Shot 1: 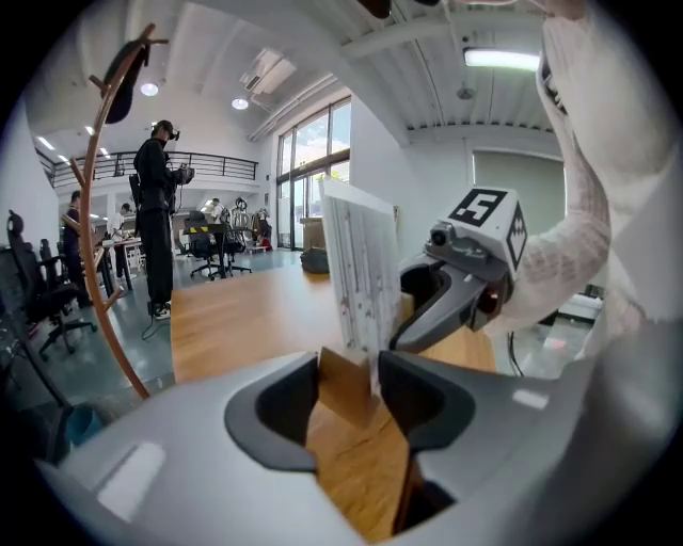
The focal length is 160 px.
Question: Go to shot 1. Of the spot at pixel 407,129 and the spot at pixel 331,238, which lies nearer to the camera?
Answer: The spot at pixel 331,238.

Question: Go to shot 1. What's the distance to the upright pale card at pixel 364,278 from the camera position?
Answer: 0.09 m.

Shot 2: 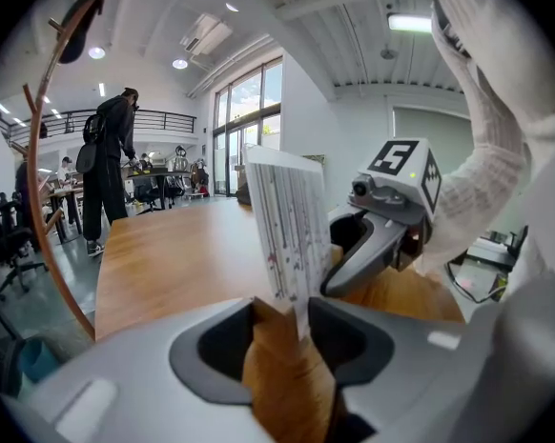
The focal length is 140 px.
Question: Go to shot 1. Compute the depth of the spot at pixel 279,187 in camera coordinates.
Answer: 4.83 m.

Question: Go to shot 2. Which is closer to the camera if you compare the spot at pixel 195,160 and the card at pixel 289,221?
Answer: The card at pixel 289,221.

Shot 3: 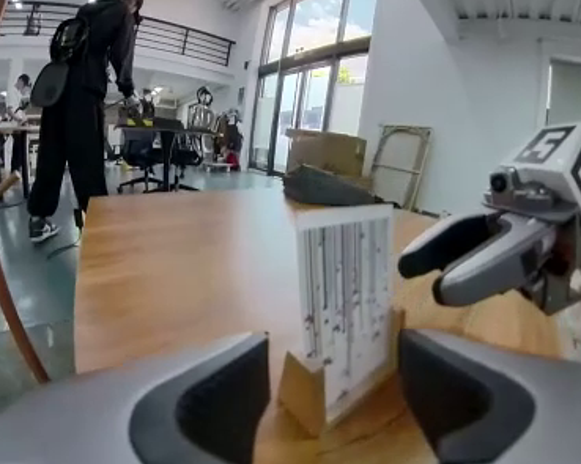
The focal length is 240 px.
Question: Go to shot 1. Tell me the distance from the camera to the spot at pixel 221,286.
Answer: 0.59 m.

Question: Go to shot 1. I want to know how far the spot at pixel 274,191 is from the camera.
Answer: 4.86 m.

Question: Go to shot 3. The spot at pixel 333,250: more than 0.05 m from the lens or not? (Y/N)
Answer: Y.

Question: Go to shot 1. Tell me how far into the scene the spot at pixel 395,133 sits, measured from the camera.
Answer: 2.04 m.

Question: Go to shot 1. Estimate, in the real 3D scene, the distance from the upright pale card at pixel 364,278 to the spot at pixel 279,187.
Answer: 5.98 m.

